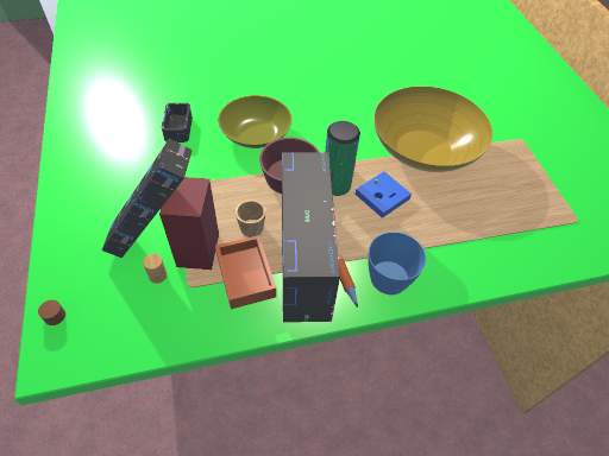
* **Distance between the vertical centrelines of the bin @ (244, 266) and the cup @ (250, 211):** 9.3 cm
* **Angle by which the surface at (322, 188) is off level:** 0°
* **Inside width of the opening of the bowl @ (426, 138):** 21.4 cm
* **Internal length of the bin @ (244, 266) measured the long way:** 8.8 cm
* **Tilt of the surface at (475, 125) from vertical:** 34°
